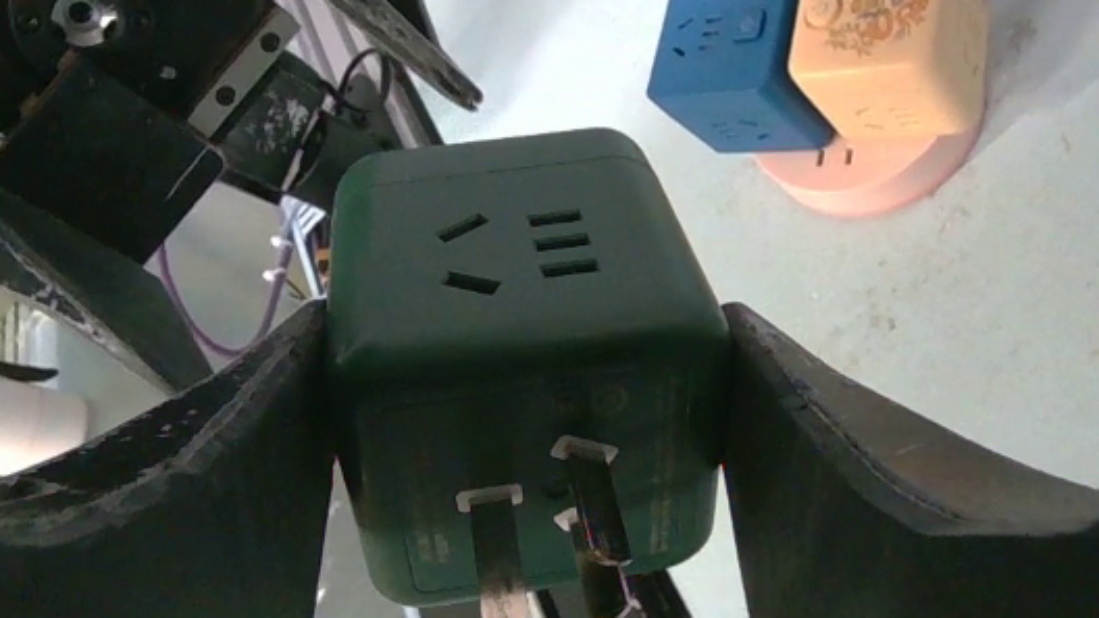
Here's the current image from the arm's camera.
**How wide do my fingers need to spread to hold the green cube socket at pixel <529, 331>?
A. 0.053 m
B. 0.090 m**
A.

